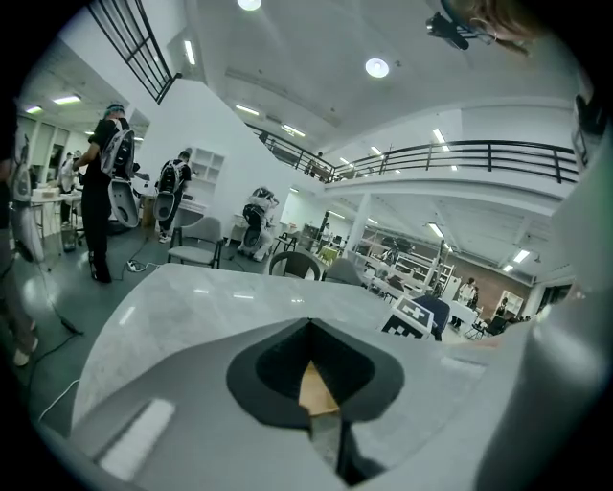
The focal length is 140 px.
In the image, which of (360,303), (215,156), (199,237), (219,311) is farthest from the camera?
(215,156)

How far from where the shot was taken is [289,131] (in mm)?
6217

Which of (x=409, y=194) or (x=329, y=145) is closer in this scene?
(x=409, y=194)

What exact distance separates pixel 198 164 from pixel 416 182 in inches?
174.83

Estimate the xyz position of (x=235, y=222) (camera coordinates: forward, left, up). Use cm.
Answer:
(293.6, 159.5, 56.7)

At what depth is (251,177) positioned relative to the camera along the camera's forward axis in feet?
9.871

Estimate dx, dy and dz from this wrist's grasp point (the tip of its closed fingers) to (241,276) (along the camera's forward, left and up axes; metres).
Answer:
(0.464, 0.288, -0.067)

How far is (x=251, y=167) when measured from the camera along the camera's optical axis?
293.0cm

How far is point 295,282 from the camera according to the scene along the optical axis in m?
0.713

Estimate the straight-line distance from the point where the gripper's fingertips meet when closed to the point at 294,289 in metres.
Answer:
0.548

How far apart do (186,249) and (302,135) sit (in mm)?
7907

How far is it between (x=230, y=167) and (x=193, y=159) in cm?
81.8

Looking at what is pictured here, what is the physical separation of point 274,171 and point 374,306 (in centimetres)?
354.6

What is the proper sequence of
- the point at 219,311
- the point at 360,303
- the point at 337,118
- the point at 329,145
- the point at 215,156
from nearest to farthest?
1. the point at 219,311
2. the point at 360,303
3. the point at 215,156
4. the point at 337,118
5. the point at 329,145

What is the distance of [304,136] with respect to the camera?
6518 mm

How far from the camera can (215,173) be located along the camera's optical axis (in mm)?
2602

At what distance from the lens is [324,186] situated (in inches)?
206.58

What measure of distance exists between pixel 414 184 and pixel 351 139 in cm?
390.8

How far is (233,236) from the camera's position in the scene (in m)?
3.086

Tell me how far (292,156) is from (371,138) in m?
3.189

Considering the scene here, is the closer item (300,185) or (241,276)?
(241,276)

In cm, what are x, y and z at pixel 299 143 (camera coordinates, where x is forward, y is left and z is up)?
(696.1, 50.3, 576.1)

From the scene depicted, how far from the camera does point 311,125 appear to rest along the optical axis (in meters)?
5.484

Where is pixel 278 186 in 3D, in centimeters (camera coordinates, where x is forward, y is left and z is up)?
(341.4, 75.3, 153.4)

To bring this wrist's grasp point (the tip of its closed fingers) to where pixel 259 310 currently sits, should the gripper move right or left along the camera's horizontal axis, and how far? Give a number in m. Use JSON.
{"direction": "left", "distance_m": 0.161}

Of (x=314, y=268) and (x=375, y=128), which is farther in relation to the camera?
(x=375, y=128)

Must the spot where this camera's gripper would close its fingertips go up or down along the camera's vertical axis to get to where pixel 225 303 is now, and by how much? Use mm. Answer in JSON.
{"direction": "down", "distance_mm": 112}
